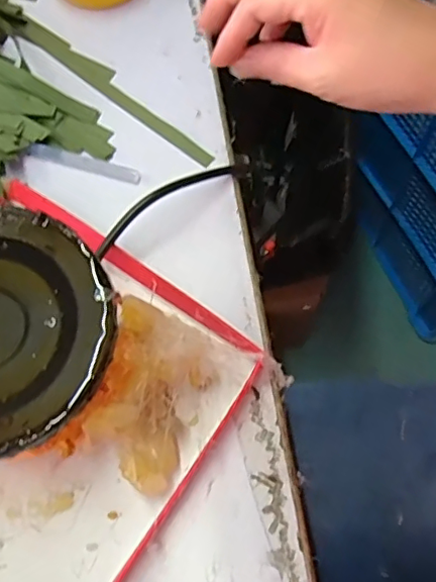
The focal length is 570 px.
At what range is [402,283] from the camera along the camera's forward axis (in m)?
1.068

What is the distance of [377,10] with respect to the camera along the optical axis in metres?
0.287

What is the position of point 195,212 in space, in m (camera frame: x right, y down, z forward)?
(-0.014, -0.050, 0.375)

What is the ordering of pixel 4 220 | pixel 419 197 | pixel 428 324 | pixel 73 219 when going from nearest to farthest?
pixel 4 220
pixel 73 219
pixel 419 197
pixel 428 324

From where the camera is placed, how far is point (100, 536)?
0.285 meters

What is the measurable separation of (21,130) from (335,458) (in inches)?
12.18

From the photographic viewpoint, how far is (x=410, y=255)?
1029 millimetres

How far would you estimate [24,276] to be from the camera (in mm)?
268

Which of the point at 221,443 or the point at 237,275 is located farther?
the point at 237,275

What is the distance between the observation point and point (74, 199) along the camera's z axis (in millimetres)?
377

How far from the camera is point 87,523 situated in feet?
0.942

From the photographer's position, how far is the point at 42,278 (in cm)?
26.7

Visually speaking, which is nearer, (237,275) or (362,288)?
(237,275)

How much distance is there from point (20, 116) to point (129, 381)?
0.215 meters

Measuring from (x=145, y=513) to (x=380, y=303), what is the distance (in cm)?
89.7

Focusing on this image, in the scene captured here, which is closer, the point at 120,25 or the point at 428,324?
the point at 120,25

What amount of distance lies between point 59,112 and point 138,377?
0.213 meters

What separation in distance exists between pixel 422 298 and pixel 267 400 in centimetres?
81.6

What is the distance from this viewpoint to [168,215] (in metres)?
0.376

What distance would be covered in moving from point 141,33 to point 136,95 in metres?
0.058

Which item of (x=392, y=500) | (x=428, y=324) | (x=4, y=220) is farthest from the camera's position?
(x=428, y=324)

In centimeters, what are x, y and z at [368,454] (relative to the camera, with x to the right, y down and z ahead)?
(10.9, 11.8, 40.2)

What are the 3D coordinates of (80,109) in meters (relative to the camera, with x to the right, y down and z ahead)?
(-0.093, -0.122, 0.396)
